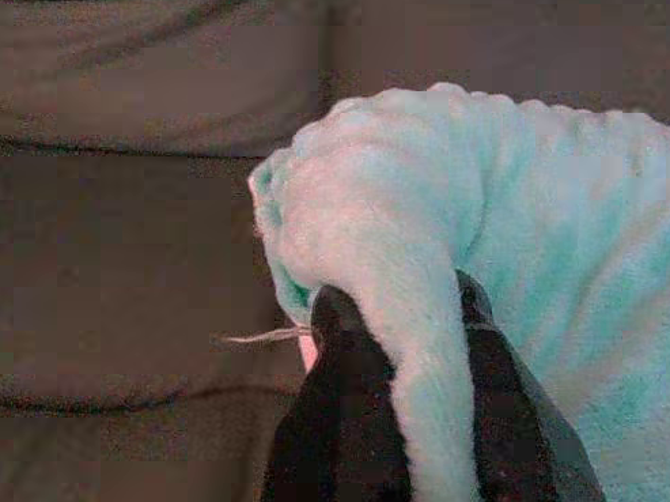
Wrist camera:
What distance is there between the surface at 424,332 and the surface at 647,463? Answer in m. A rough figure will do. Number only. 0.04
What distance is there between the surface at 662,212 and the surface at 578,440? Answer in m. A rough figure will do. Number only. 0.07
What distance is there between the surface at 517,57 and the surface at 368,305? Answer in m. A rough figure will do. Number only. 0.46
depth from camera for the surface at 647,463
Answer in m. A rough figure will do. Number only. 0.08
